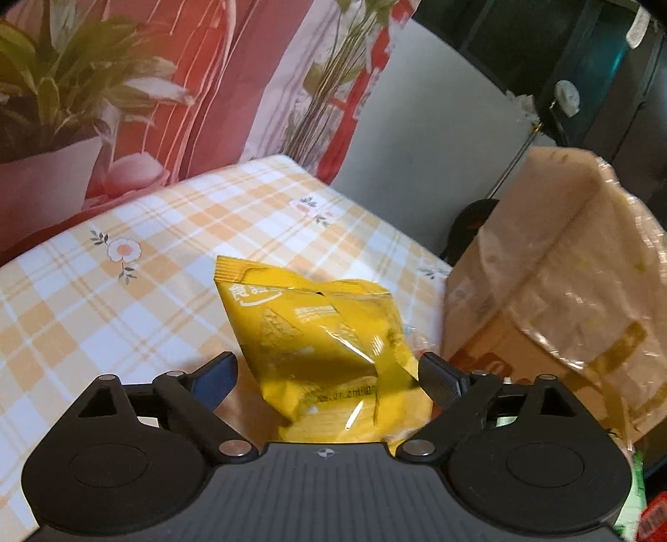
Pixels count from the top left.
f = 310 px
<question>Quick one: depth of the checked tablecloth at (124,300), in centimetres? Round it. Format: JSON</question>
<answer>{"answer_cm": 18}</answer>
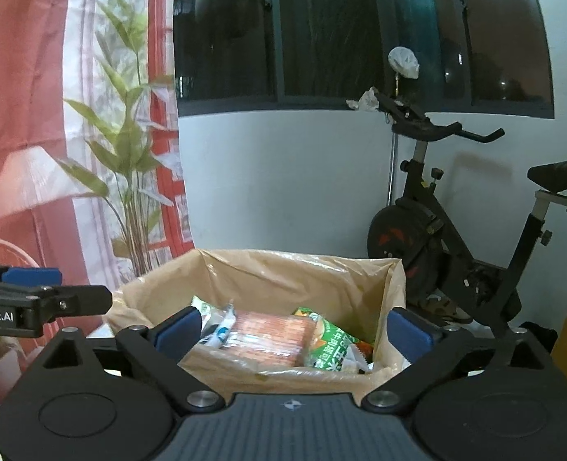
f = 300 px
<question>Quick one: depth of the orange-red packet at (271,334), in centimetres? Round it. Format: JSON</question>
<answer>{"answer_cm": 28}</answer>
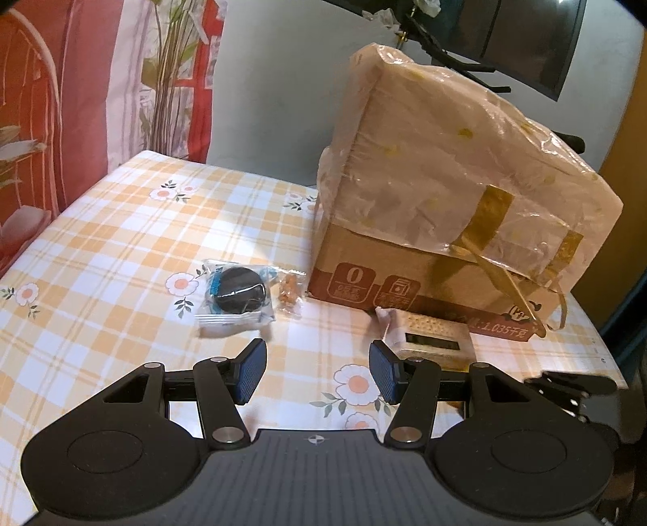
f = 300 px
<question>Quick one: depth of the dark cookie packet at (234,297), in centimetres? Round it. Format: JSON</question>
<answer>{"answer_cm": 24}</answer>
